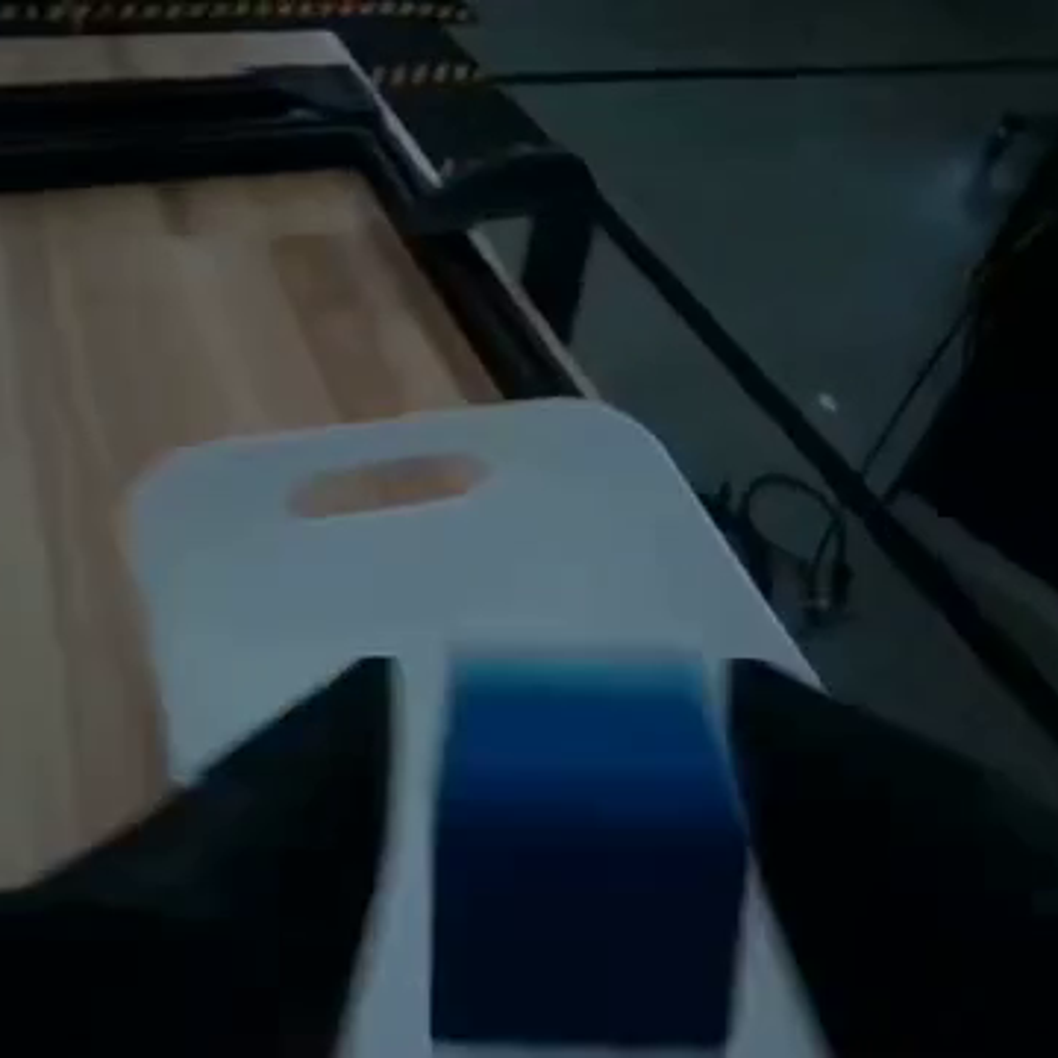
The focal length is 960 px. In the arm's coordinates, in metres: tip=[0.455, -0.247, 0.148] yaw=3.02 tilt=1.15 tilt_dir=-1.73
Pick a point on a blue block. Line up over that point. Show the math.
Blue block: at (589, 847)
Going straight down, the gripper lands at: (568, 696)
Error right in the picture ≈ -0.002 m
Error up in the picture ≈ -0.024 m
Picture right, in the arm's axes = (cos(yaw), sin(yaw)) = (cos(3.02), sin(3.02)) = (-0.993, 0.121)
Picture up, in the arm's axes = (-sin(yaw), cos(yaw)) = (-0.121, -0.993)
Move = error right × picture right + error up × picture up = -0.002 × (-0.993, 0.121) + (-0.024) × (-0.121, -0.993) = (0.005, 0.024) m
Target = tip + move = (0.455, -0.247) + (0.005, 0.024) = (0.460, -0.223) m
Length of the move = √(0.005² + 0.024²) = 0.025 m
Lined up already (within 0.02 m)? 0.025 ≥ 0.02, so no
